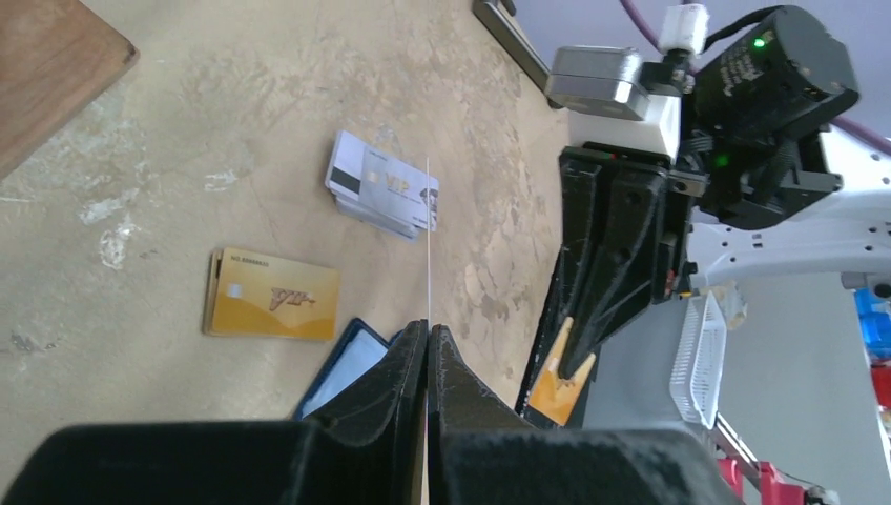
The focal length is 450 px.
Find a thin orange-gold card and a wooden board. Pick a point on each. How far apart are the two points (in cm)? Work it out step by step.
Thin orange-gold card: pixel (270, 294), depth ≈ 30.6 cm
Wooden board: pixel (66, 55), depth ≈ 24.6 cm
Difference across the image ≈ 16.2 cm
Depth difference = 30.6 − 24.6 = 6.0 cm
Distance = √(difference across the image² + depth difference²) = √(16.2² + 6.0²) = 17.3 cm
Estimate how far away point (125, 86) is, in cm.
27.5
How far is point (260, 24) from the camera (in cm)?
34.8
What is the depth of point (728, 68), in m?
0.253
